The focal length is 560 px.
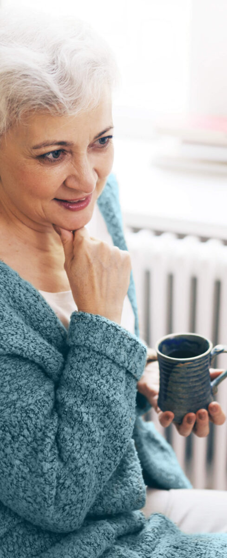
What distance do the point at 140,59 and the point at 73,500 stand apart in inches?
57.3

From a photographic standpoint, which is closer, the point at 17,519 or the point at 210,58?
the point at 17,519

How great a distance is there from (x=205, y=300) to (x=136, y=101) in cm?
79

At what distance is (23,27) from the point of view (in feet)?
2.73

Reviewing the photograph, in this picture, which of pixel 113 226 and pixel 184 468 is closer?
pixel 113 226

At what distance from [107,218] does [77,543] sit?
2.11ft

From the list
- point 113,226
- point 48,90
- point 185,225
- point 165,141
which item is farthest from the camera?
point 165,141

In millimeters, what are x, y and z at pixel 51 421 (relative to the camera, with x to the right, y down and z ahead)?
(-91, 208, 818)

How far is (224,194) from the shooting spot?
5.16 ft

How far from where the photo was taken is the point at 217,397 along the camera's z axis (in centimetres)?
160

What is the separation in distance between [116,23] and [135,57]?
0.39 ft

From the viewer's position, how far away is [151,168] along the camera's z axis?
1758 mm

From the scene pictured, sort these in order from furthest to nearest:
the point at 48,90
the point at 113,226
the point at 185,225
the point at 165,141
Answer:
the point at 165,141
the point at 185,225
the point at 113,226
the point at 48,90

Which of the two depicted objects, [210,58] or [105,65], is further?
[210,58]

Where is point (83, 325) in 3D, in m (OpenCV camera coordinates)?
(-0.05, 0.07, 0.86)

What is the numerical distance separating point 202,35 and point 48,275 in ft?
3.30

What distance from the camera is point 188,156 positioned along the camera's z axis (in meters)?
1.67

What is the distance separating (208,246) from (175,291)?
6.7 inches

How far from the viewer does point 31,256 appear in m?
1.00

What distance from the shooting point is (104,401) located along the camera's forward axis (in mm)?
835

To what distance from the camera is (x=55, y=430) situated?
82cm

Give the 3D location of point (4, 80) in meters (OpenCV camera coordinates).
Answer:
(-0.15, -0.28, 0.80)

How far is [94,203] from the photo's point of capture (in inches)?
39.7
